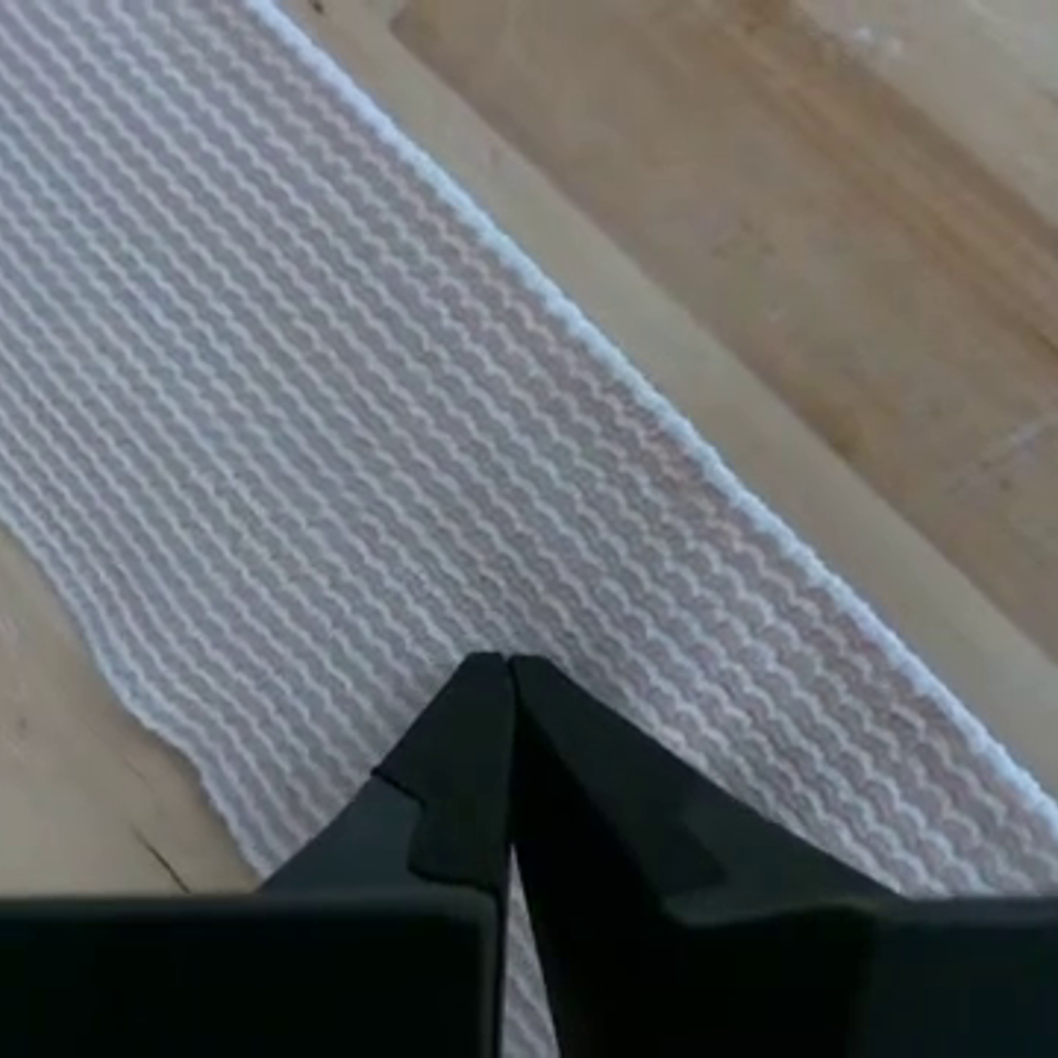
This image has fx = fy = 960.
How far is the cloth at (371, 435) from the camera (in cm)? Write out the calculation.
Real size ≈ 7.6 cm
Edge pixels: (113, 687), (539, 273)
Size in pixels = √((539 − 113)² + (687 − 273)²) = 594 px
Distance from the camera = focal length × real size / size in pixels = 960 × 7.6 / 594 = 12.3 cm
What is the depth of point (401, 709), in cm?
11.5
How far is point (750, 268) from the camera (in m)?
0.101
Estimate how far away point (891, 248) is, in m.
0.097
